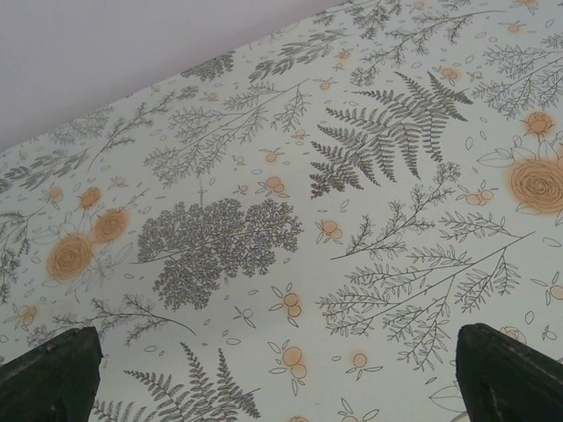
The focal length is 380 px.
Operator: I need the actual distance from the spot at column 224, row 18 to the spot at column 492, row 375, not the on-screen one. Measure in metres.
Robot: 0.385
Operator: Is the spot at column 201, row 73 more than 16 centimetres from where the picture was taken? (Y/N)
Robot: Y
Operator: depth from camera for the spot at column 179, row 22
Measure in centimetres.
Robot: 35.9
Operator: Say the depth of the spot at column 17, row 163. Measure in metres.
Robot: 0.362
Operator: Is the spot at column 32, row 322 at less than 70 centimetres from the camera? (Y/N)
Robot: Y
